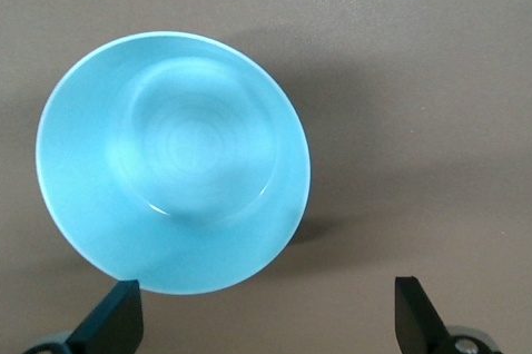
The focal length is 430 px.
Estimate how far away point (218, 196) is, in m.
0.238
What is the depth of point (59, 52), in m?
0.221
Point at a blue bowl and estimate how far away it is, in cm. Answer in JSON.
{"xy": [174, 164], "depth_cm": 23.4}
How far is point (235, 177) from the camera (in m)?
0.235
